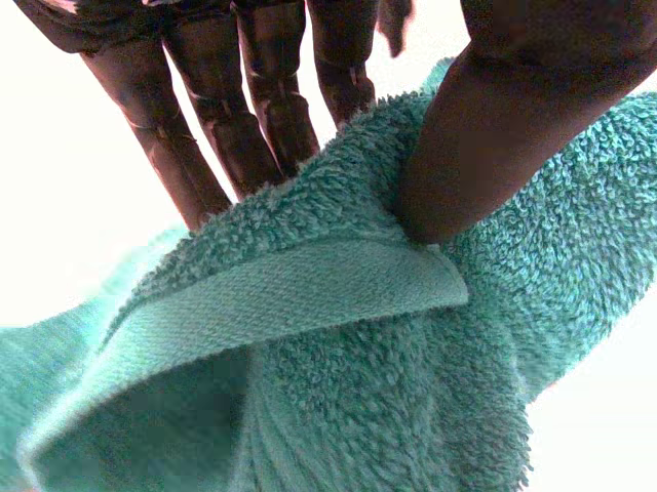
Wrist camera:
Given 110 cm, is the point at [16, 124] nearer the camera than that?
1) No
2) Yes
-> 2)
